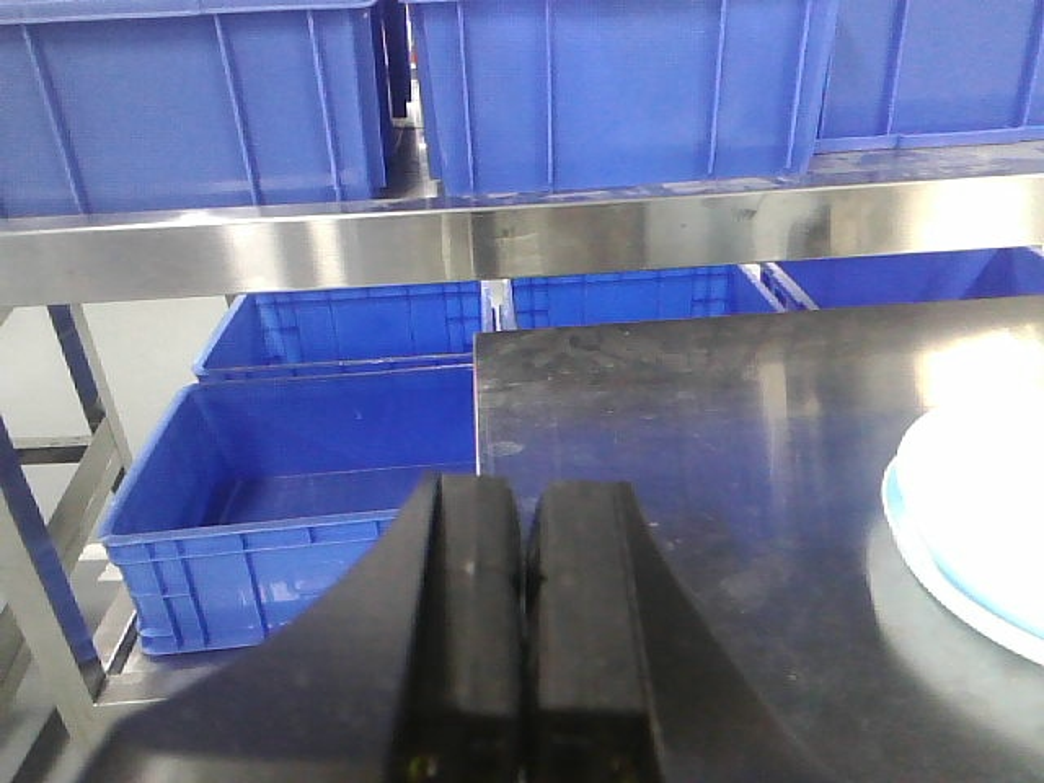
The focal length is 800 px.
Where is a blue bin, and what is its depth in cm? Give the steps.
Pixel: (548, 93)
Endpoints: (423, 97), (821, 97)
Size in the image = 821 - 423 = 398 px
Physical size ≈ 31.5 cm
Distance from the camera = focal length * physical size / size in the image = 800 * 31.5 / 398 = 63.3 cm
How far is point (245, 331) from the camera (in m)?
1.360
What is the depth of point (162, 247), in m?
0.601
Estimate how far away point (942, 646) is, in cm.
34.8
